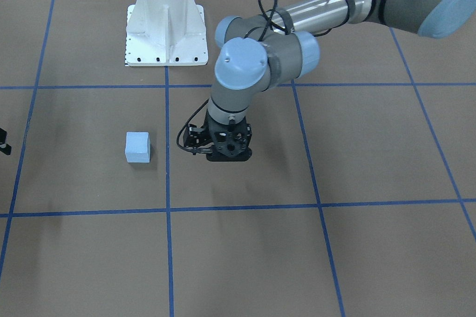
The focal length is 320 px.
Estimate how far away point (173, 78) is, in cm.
100.8
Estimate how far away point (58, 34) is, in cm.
106.3
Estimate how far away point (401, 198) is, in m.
0.881
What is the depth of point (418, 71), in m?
1.073
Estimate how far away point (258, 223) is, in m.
0.833
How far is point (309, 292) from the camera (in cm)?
76.2
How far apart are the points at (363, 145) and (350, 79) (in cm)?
24.6
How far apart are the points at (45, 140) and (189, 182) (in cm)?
42.2
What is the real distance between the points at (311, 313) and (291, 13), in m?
0.661
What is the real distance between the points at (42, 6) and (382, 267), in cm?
131.7
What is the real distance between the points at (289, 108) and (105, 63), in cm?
59.2
